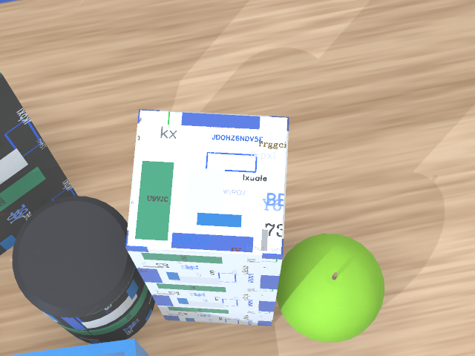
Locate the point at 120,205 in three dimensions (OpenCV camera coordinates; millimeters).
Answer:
(-78, 18, 631)

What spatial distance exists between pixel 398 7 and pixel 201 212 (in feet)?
1.05

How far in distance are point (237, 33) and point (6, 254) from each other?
22.1 centimetres

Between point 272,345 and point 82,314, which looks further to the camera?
point 272,345

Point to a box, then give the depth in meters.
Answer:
(209, 213), 0.412 meters

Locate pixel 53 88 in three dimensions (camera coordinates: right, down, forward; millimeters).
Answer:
(-128, -62, 656)

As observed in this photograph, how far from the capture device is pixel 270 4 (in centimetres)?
67.4

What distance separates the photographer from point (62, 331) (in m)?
0.61

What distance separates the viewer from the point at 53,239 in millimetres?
499

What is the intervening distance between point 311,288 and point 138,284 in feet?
0.34

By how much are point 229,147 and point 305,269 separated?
6.25 inches

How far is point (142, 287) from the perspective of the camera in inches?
21.22

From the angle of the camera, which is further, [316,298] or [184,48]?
[184,48]

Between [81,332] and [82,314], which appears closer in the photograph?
[82,314]

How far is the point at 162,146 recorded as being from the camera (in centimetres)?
42.2

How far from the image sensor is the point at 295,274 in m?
0.56

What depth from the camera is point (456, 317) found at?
1.989 ft

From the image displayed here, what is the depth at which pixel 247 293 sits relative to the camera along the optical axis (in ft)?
1.63
